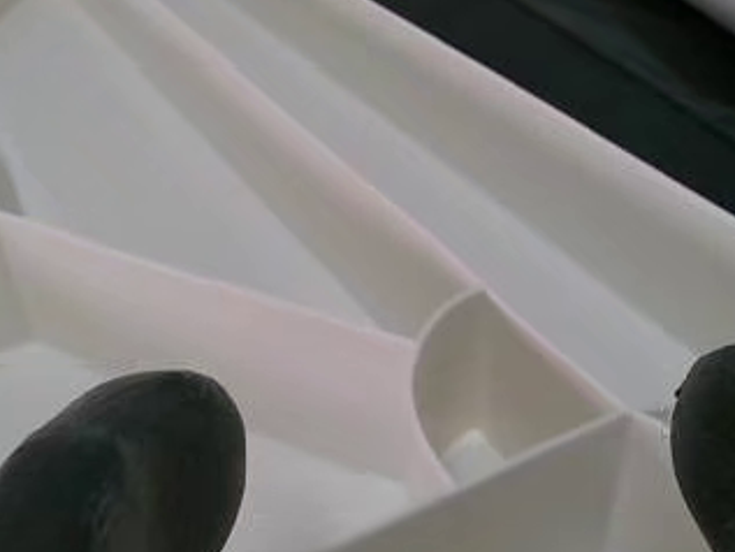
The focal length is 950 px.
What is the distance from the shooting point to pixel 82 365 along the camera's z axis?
0.192 meters

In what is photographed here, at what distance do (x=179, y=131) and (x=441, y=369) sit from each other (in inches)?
5.52

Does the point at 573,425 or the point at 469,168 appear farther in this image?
the point at 469,168

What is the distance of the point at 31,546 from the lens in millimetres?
63

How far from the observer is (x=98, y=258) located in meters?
0.175

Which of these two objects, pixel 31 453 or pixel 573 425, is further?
pixel 573 425

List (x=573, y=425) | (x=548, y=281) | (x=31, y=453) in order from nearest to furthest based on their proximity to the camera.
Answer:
(x=31, y=453)
(x=573, y=425)
(x=548, y=281)

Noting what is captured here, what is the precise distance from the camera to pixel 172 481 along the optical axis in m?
0.085

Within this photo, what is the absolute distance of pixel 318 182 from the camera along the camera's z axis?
0.209m

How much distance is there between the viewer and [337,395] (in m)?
0.163

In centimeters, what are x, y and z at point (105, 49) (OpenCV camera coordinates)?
(-8.8, -7.6, 32.0)

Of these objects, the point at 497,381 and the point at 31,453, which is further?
the point at 497,381

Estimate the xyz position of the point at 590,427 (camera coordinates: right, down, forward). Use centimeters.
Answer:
(3.2, 2.2, 13.3)

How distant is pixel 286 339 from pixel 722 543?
0.087 metres

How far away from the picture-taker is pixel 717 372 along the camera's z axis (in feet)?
0.302

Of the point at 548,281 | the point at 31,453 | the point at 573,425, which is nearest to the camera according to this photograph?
the point at 31,453

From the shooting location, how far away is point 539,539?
141 mm

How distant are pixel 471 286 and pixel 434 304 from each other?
0.014 metres

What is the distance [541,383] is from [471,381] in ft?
0.054

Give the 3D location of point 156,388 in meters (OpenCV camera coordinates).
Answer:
(-0.021, 0.011, 0.092)

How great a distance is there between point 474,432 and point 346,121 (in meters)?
0.130

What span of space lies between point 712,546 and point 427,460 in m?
0.067

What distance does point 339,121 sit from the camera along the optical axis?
276 mm
